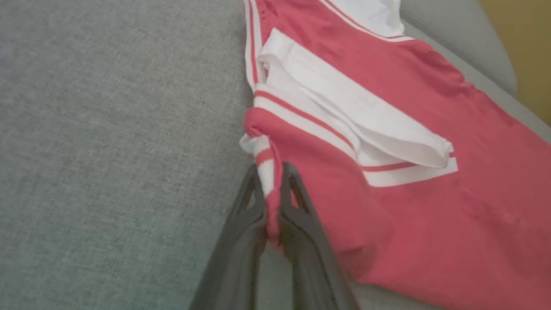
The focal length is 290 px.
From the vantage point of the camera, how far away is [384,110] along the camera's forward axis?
0.604 feet

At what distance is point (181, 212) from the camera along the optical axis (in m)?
0.126

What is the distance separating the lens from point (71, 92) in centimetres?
12.3

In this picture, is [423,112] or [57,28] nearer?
[57,28]

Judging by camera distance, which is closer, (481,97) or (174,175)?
(174,175)

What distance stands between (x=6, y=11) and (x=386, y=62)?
0.839 feet

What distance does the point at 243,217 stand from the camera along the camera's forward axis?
79mm

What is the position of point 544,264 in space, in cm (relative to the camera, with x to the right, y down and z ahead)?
(21.2, 8.7, 22.0)

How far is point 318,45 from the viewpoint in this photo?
0.210 m

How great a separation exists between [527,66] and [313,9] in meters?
0.788

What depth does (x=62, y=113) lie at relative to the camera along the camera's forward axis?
0.388ft

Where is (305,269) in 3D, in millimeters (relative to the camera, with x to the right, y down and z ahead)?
(7, 27, 67)

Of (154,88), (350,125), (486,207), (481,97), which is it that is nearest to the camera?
(154,88)

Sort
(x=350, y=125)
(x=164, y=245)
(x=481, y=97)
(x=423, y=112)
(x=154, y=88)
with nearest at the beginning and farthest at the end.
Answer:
1. (x=164, y=245)
2. (x=154, y=88)
3. (x=350, y=125)
4. (x=423, y=112)
5. (x=481, y=97)

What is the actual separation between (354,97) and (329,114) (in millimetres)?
26

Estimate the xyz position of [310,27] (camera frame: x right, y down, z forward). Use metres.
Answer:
(0.027, -0.098, 0.217)

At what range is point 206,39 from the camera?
0.560 ft

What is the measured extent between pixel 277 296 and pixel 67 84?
0.135 metres

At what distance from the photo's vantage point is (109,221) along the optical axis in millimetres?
112

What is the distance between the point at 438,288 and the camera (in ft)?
0.537

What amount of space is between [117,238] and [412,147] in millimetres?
156

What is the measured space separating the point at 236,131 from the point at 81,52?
0.273 feet

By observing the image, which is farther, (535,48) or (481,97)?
(535,48)
